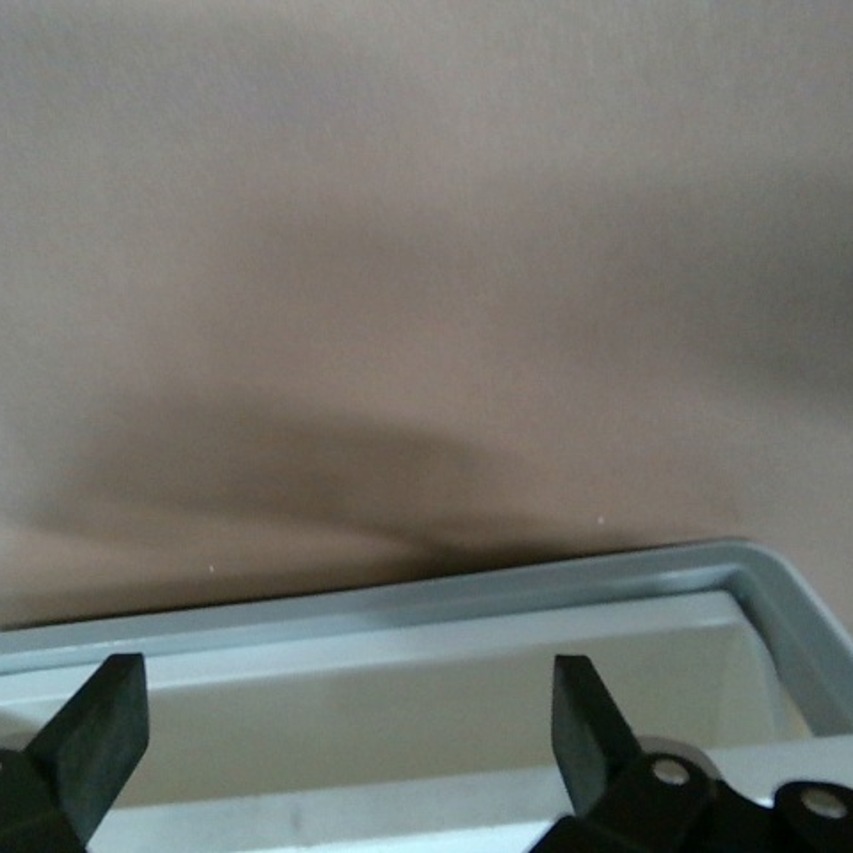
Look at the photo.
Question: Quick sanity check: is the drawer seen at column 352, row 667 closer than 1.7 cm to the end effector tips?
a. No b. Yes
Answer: a.

